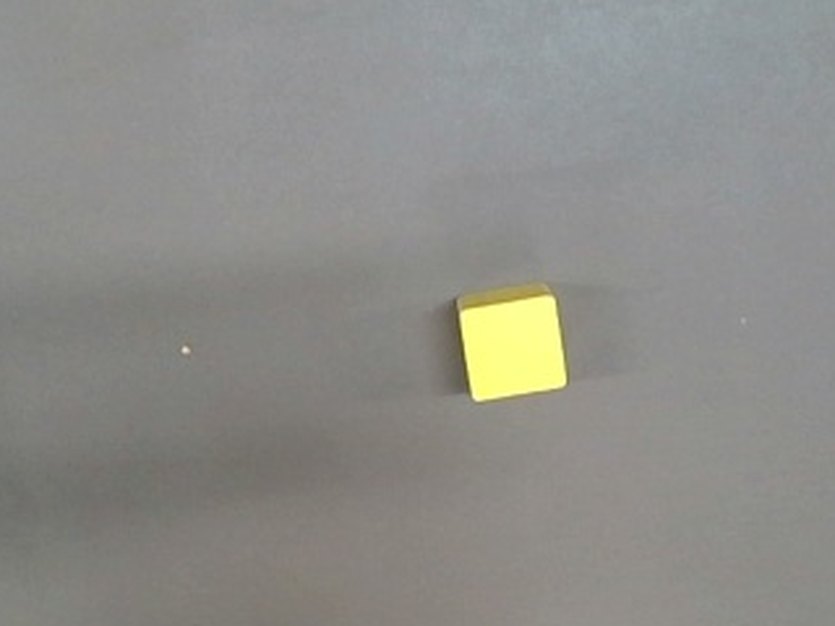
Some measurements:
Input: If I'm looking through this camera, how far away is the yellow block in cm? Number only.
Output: 52.0
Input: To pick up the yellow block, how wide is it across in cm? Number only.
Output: 4.8
